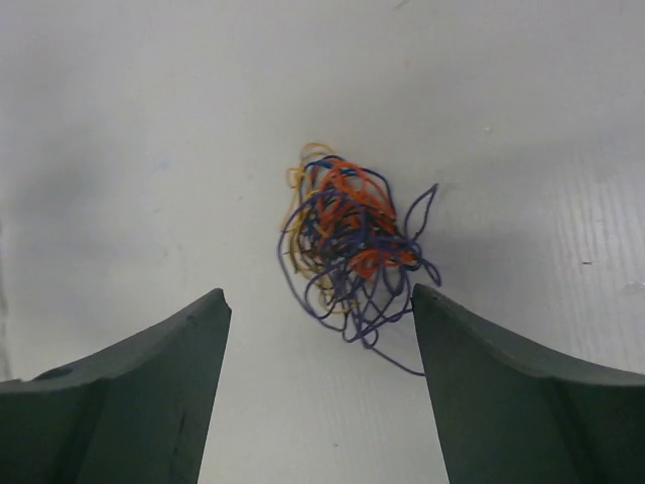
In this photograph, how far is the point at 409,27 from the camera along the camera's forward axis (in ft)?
0.74

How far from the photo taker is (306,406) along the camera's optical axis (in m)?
0.27

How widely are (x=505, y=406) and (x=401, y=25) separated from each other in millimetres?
220

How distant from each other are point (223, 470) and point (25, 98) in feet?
1.31

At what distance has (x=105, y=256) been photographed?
34.6 cm

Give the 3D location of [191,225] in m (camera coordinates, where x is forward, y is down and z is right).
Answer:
(0.302, -0.017, -0.101)

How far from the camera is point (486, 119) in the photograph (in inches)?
8.28

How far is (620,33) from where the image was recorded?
184 millimetres

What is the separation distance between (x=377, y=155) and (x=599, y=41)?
120 mm

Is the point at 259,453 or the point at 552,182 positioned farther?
the point at 259,453

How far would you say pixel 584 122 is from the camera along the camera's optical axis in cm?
19.2

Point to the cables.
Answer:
(348, 247)

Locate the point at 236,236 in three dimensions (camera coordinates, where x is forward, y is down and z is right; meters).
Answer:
(0.284, -0.008, -0.063)

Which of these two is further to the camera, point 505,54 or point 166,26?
point 166,26

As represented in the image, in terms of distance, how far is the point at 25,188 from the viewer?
395 millimetres

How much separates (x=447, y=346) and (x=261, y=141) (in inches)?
8.10

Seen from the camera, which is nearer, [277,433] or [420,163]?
[420,163]

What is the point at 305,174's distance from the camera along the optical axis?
0.842ft
